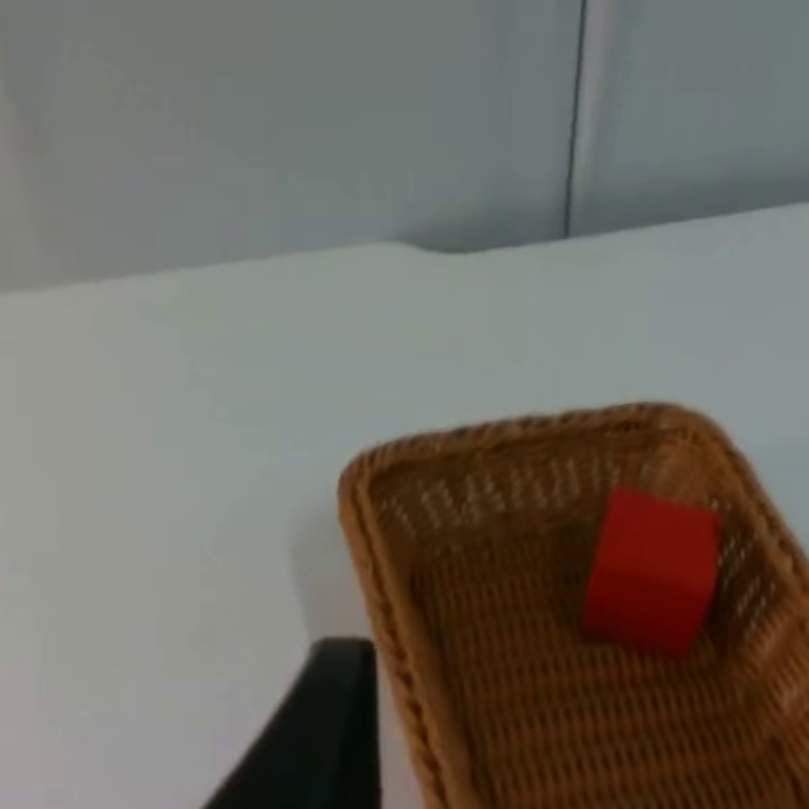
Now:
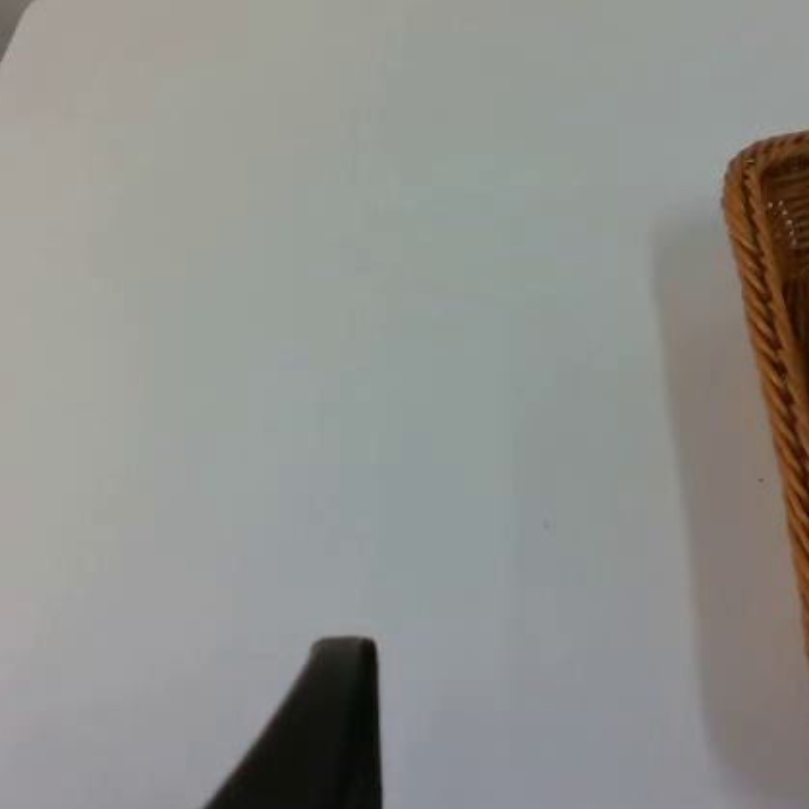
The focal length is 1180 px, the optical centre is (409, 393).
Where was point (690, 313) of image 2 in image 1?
[332, 613]
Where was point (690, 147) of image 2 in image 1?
[314, 444]
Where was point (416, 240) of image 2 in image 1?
[57, 578]
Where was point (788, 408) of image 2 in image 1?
[419, 718]
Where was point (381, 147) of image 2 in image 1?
[13, 483]
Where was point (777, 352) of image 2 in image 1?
[403, 662]
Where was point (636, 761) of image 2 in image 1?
out of view
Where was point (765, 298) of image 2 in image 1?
[387, 608]
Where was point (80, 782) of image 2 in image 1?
out of view
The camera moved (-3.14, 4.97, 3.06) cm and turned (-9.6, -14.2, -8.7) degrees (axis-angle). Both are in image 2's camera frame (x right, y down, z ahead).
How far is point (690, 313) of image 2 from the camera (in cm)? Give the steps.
Same point in image 1: (332, 613)
Lens distortion: small
Corrected for the turn = (332, 613) rotated by (9.6, 14.2, 8.7) degrees = (608, 422)
Parallax in y = 422 - 313 = 109 px
Pixels from centre = 422 - 393 = 29 px
Depth = (focal length × move down - pixels from centre × move ahead) / parallax = (1180 × 4.97 - 29 × 3.06) / 109 = (5864.6 - 88.74) / 109 = 5775.86 / 109 = 53.0 cm
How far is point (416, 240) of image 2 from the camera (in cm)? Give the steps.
Same point in image 1: (57, 578)
Lens distortion: small
Corrected for the turn = (57, 578) rotated by (9.6, 14.2, 8.7) degrees = (353, 344)
Parallax in y = 344 - 240 = 104 px
Pixels from centre = 344 - 393 = -49 px
Depth = (focal length × move down - pixels from centre × move ahead) / parallax = (1180 × 4.97 - (-49) × 3.06) / 104 = (5864.6 - (-149.94)) / 104 = 6014.54 / 104 = 57.8 cm
